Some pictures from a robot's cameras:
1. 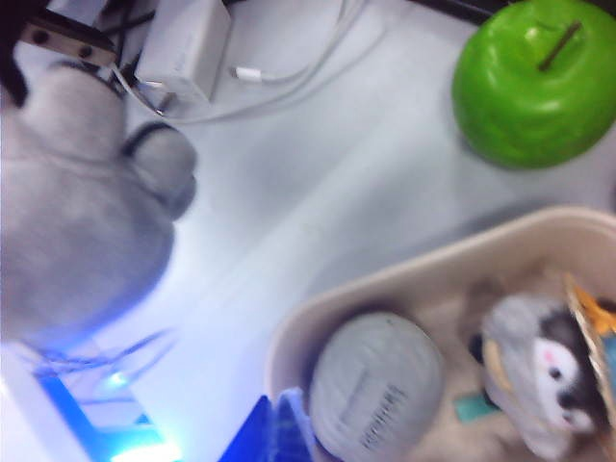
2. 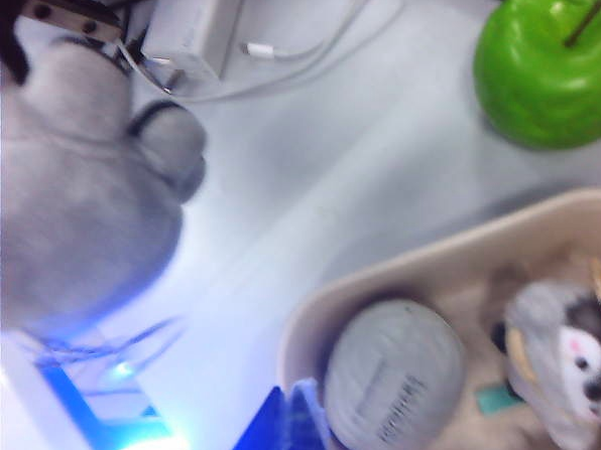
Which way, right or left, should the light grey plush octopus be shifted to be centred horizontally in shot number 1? right
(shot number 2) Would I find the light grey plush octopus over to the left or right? left
